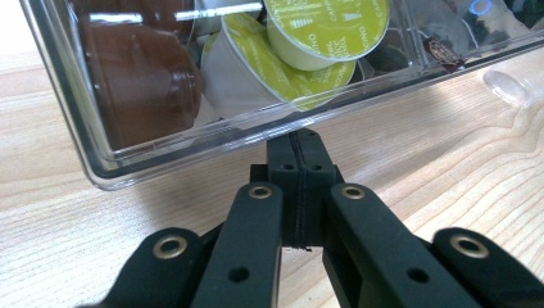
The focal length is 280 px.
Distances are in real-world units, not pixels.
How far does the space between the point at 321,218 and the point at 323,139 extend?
110 millimetres

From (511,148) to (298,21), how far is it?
230 millimetres

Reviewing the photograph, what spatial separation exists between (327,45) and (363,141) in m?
0.108

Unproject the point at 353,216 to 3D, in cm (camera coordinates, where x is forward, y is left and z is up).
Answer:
(6.8, -2.0, -1.5)

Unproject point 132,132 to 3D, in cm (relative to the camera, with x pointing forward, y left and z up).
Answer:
(7.8, 3.9, 0.6)

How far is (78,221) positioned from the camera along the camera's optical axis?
0.443ft

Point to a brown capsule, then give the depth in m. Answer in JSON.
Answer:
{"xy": [144, 77], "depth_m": 0.084}

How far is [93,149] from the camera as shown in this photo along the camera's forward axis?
0.071 m

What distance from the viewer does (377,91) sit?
111 mm

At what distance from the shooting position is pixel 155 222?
0.466ft

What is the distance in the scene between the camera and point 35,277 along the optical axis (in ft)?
0.396

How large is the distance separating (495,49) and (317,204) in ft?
0.501

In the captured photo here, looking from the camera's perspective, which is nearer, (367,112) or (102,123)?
(102,123)

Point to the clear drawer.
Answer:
[212,137]

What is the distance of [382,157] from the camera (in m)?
0.195

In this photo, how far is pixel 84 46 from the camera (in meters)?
0.075

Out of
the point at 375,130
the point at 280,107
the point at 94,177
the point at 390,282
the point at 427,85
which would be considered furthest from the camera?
the point at 375,130

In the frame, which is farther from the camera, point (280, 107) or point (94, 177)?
point (280, 107)

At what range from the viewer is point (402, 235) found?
61 millimetres
